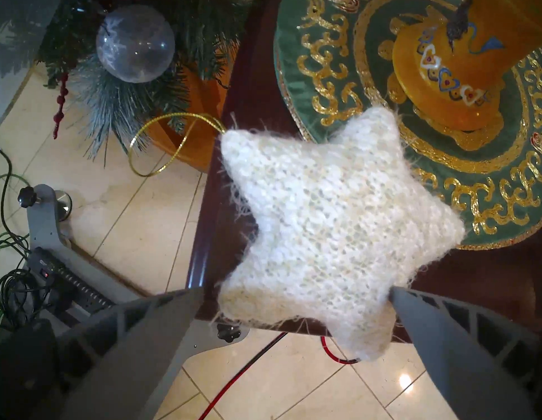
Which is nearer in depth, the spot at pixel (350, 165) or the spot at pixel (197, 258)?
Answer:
The spot at pixel (350, 165)
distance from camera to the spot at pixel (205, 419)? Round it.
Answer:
Approx. 0.73m
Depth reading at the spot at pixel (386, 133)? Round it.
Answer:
Approx. 0.12m
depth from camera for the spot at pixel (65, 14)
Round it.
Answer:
Approx. 0.16m
